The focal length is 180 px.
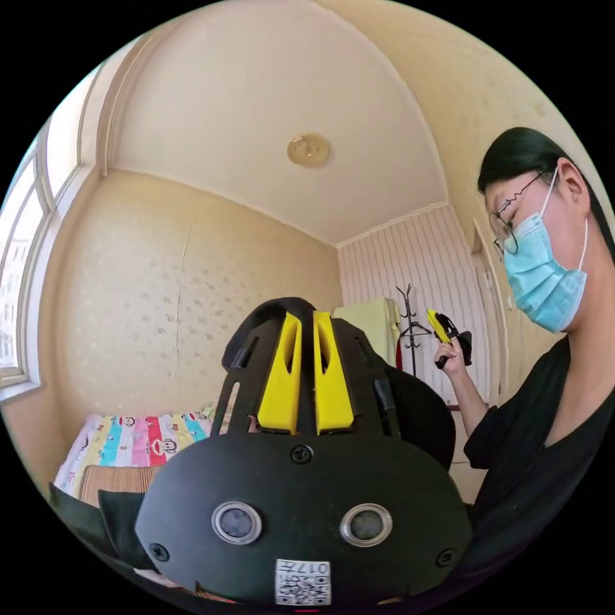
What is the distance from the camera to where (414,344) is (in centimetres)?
227.5

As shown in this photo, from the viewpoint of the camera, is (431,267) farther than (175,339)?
Yes

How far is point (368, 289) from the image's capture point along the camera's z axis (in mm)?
2899

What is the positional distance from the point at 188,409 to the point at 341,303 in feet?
9.235

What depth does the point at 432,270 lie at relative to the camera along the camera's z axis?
225.0 centimetres

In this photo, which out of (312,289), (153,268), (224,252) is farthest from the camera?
(312,289)

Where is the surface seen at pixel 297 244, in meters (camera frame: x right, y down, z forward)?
(-0.188, -1.144, 2.846)

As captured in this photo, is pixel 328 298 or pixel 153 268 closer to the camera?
pixel 153 268

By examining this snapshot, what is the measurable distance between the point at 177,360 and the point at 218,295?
0.821 meters

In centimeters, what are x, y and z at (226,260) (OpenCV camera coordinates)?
(-98.6, -64.0, 197.8)

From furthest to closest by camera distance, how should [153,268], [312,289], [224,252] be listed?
[312,289] > [224,252] > [153,268]

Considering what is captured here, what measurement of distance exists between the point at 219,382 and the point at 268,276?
56.71 inches

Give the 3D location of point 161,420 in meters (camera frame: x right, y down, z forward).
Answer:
(-1.278, 0.923, 1.087)

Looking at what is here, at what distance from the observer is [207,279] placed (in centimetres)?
178.7

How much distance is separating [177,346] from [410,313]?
2.933m

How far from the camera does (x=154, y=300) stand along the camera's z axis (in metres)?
1.375

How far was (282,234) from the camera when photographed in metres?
2.667

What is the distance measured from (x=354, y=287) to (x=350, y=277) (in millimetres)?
217

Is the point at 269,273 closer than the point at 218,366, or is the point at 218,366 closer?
the point at 218,366

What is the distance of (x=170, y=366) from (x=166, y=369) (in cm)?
5.0

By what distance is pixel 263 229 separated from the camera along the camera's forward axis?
2.432 meters

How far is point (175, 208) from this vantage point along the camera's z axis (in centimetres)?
159.7

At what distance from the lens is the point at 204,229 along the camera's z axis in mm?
1840
